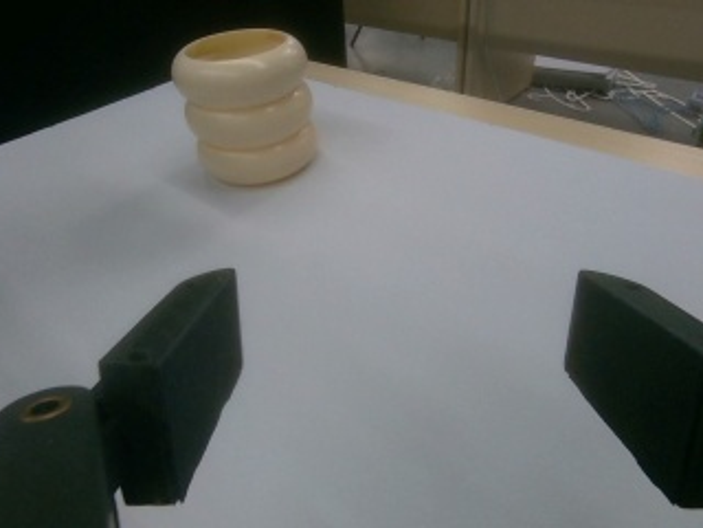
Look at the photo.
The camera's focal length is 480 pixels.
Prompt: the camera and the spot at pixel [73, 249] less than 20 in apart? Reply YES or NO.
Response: YES

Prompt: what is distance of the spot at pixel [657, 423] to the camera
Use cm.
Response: about 7.7 cm

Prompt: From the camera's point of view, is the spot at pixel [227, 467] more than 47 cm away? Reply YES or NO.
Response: NO

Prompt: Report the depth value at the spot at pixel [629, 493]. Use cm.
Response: about 18.9 cm

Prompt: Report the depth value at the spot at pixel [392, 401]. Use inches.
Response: about 9.1 in

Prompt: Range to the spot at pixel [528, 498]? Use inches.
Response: about 7.5 in

